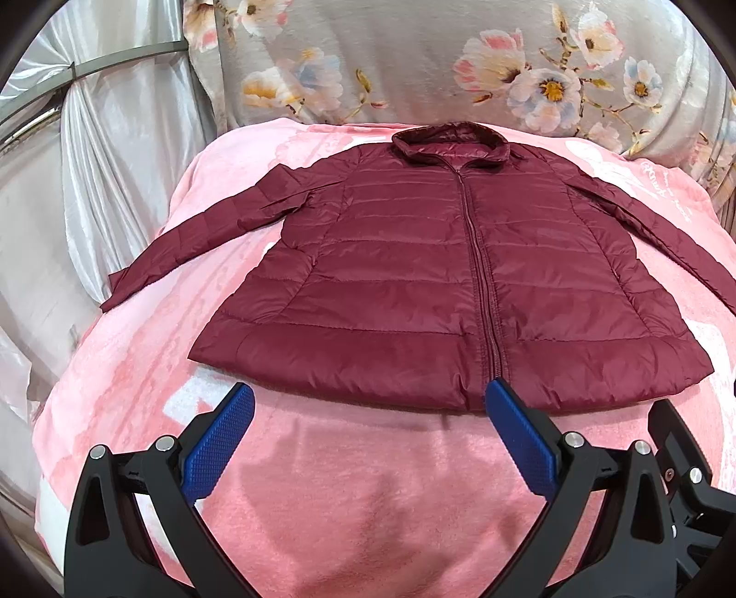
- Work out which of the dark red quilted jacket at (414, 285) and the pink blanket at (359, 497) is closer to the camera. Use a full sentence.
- Of the dark red quilted jacket at (414, 285) and the pink blanket at (359, 497), nearest the camera position is the pink blanket.
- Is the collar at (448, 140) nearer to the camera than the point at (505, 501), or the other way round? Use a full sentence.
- For the point at (505, 501) versus the collar at (448, 140), closer to the camera is the point at (505, 501).
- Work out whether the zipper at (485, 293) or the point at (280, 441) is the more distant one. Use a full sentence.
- From the camera's viewpoint, the farther of the zipper at (485, 293) and the point at (280, 441) is the zipper at (485, 293).
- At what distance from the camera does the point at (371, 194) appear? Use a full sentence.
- The distance from the camera to the point at (371, 194) is 40.8 centimetres.
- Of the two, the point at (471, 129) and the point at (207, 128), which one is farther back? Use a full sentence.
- Checking the point at (471, 129) against the point at (207, 128), the farther from the camera turns out to be the point at (207, 128).
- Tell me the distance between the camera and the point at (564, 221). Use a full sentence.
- The camera is separated from the point at (564, 221) by 30.5 centimetres.
